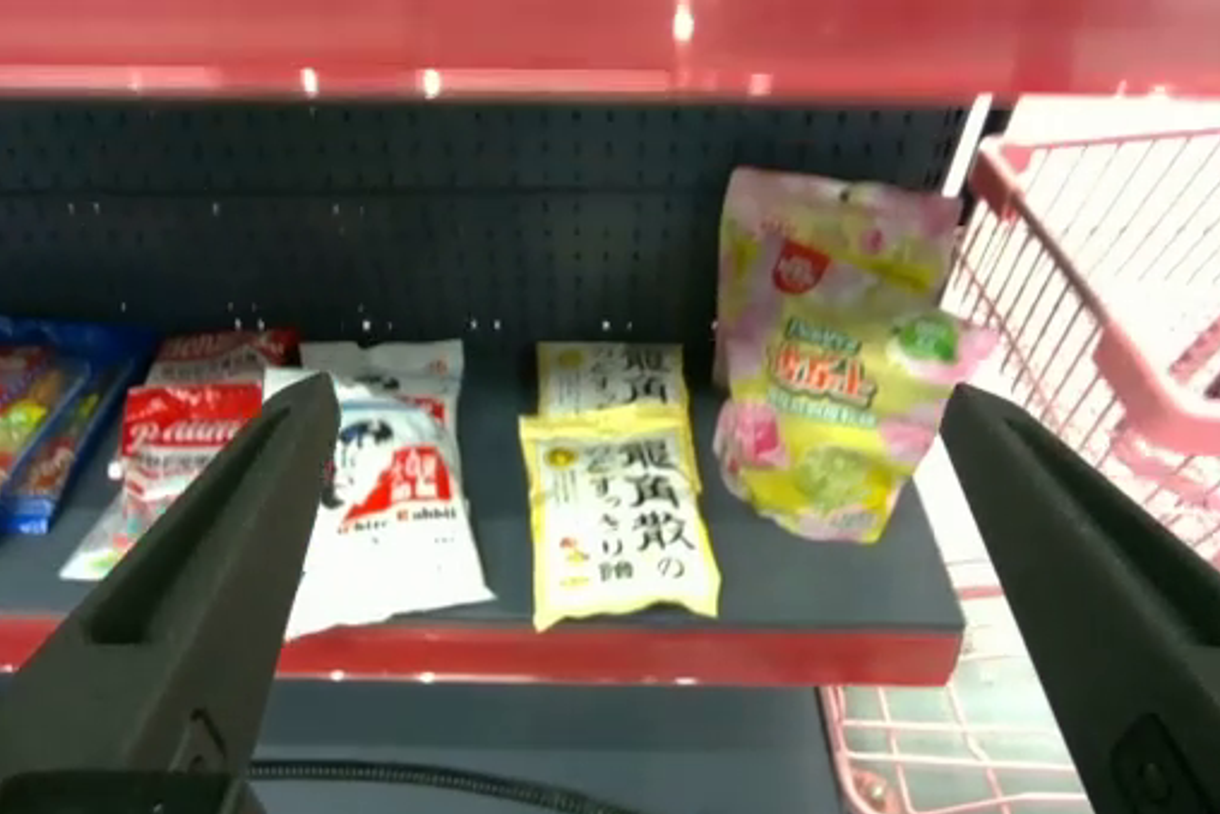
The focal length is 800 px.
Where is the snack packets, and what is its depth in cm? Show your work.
Pixel: (618, 505)
Endpoints: (531, 520), (694, 508)
Size in pixels = √((694 - 531)² + (520 - 508)²) = 163 px
True size ≈ 10.1 cm
Depth = focal length × true size / size in pixels = 800 × 10.1 / 163 = 49.6 cm
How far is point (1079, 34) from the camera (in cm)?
22.1
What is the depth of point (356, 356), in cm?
57.0
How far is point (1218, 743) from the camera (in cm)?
7.4
